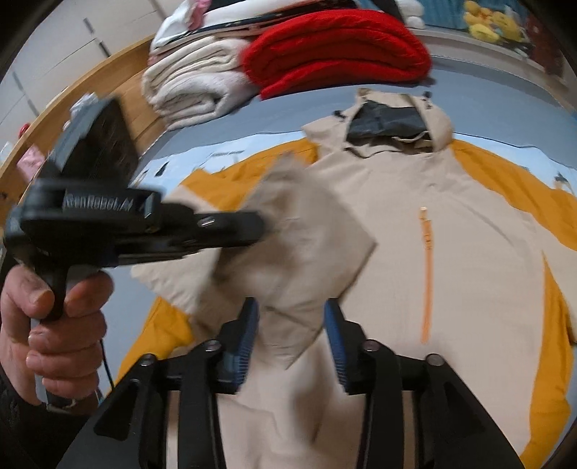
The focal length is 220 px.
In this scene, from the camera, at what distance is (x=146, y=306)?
1.052 feet

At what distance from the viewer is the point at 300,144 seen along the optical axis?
38.6cm

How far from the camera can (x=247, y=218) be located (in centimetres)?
12.5

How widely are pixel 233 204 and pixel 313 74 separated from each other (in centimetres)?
51.3

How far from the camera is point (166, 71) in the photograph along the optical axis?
24.86 inches

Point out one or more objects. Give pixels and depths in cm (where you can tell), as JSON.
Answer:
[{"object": "light-blue bed sheet", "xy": [505, 108]}, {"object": "folded cream knit", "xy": [194, 90], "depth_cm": 62.8}]

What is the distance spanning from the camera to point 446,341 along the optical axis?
0.500 ft

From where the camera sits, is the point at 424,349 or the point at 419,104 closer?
the point at 424,349

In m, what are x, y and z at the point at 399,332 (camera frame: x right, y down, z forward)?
(0.102, 0.080, 0.177)

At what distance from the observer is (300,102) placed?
0.538m

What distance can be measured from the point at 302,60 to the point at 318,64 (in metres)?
0.052

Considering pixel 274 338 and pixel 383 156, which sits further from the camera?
pixel 383 156

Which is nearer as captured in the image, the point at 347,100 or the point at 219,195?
the point at 219,195

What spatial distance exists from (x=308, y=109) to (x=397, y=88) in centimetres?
27.2

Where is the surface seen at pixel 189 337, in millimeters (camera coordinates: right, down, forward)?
(-127, 118, 248)

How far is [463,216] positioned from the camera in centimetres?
21.0

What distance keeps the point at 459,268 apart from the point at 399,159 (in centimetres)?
18.2

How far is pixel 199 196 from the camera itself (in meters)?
0.340
